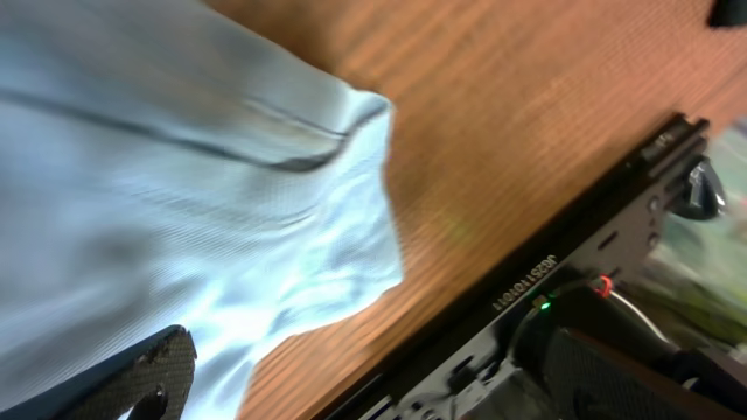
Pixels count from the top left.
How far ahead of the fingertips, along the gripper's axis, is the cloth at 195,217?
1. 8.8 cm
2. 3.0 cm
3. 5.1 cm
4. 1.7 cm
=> 3
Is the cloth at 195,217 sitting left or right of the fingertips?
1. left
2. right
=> 1
